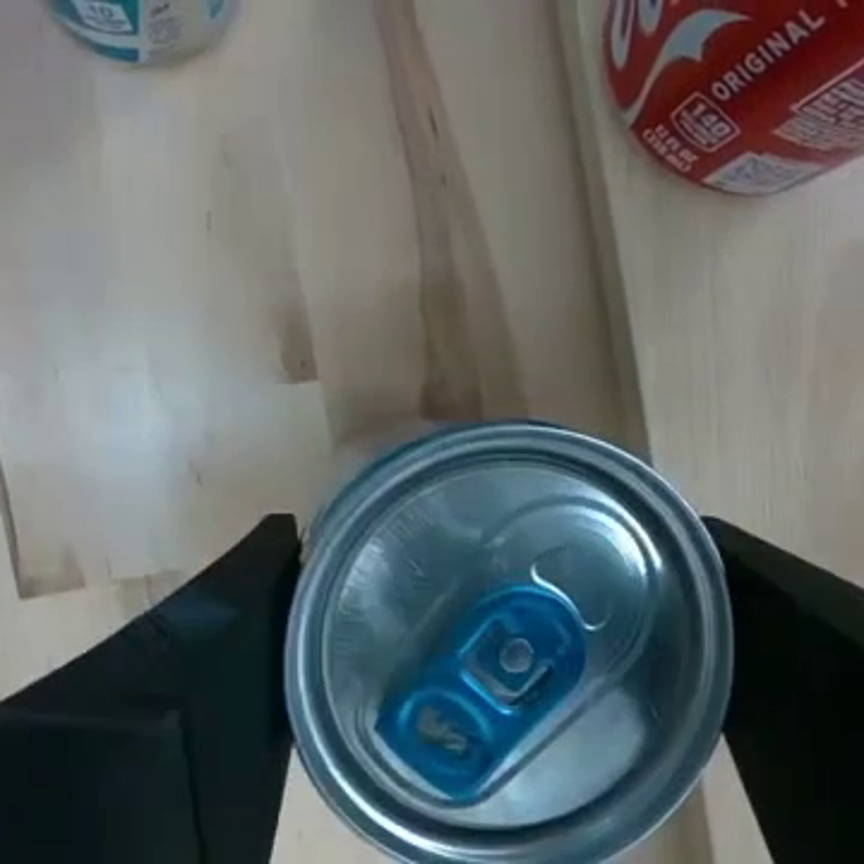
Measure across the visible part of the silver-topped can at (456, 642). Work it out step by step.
True size ≈ 5.0 cm
Opposite edges: (289, 642), (730, 642)
Size in pixels = 730 - 289 = 441 px
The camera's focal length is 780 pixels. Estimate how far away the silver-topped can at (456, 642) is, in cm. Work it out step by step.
Distance = focal length * true size / size in pixels = 780 * 5.0 / 441 = 8.8 cm
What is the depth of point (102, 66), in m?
0.204
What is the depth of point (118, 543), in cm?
20.7
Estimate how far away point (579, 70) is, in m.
0.182
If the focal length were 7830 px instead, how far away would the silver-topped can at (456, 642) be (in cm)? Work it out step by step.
Distance = focal length * true size / size in pixels = 7830 * 5.0 / 441 = 88.8 cm
